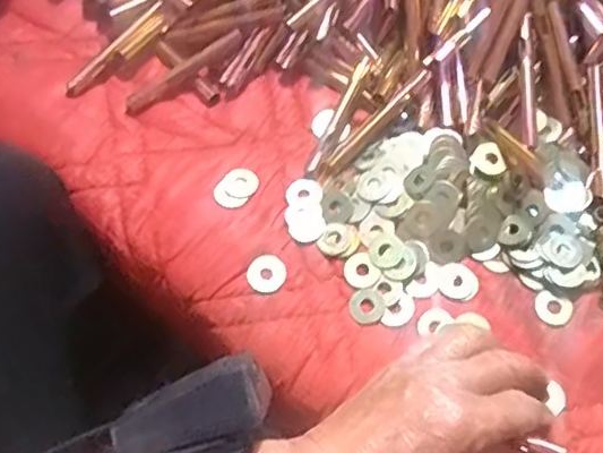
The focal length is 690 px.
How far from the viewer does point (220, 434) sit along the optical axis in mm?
315

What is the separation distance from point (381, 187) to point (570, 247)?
12.1 centimetres

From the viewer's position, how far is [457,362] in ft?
1.098

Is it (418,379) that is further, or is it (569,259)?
(569,259)

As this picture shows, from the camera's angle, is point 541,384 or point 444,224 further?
point 444,224

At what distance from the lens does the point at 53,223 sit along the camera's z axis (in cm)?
44.9

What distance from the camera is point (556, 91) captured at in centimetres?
45.4

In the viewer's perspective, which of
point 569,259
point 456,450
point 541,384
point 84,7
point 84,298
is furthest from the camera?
point 84,7

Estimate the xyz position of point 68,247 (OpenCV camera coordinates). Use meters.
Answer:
(-0.150, 0.013, 0.451)

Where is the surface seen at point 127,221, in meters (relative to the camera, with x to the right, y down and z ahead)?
(-0.109, -0.003, 0.438)

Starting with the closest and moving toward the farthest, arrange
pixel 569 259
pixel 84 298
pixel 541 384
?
pixel 541 384
pixel 569 259
pixel 84 298

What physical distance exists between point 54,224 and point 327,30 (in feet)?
0.720

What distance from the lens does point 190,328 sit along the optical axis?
1.400 feet

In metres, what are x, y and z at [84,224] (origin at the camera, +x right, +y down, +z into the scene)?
(-0.139, -0.001, 0.449)

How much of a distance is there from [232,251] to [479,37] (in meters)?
0.212

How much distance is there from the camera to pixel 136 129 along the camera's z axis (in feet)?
1.534

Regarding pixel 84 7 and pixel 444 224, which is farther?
pixel 84 7

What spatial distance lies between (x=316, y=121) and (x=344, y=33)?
0.065 meters

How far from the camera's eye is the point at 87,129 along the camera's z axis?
465mm

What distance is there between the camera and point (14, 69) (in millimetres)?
490

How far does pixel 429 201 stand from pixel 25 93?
0.283m

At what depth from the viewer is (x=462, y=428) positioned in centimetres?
30.2

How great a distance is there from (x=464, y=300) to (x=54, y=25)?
0.346 m
